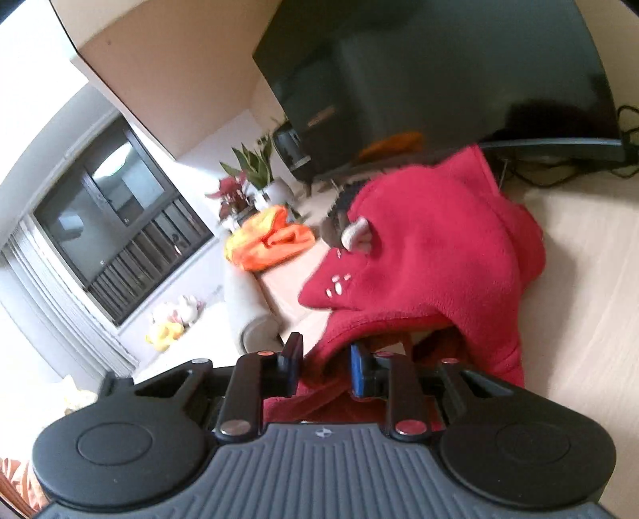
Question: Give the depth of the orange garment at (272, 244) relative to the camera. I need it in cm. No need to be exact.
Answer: 71 centimetres

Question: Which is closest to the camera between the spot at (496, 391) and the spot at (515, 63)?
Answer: The spot at (496, 391)

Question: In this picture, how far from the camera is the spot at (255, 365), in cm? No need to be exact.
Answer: 9 centimetres

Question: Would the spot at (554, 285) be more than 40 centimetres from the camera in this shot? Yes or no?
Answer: No

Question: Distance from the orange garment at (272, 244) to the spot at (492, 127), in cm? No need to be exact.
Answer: 54 centimetres

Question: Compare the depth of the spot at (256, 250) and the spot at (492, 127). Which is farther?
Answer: The spot at (256, 250)

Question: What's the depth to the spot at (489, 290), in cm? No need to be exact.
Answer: 17 centimetres

